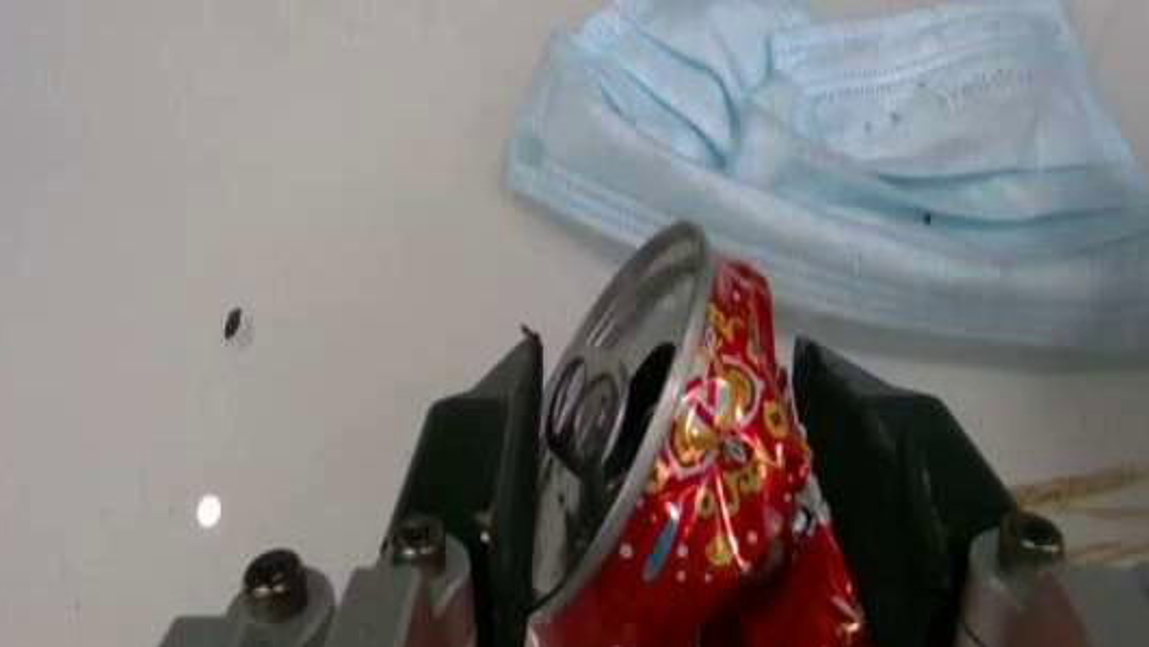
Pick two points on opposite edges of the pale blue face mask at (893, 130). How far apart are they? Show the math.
Actual span ≈ 7.7 cm
Edges: (857, 319), (917, 11)
Span in pixels = √((917 - 857)² + (319 - 11)²) = 314 px
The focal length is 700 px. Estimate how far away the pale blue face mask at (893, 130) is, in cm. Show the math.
Depth = focal length × actual span / span in pixels = 700 × 7.7 / 314 = 17.2 cm
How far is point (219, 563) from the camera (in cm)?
13.6
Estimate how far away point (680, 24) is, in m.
0.19
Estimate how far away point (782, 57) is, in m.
0.18
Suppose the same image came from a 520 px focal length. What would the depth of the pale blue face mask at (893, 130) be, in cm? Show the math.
Depth = focal length × actual span / span in pixels = 520 × 7.7 / 314 = 12.8 cm
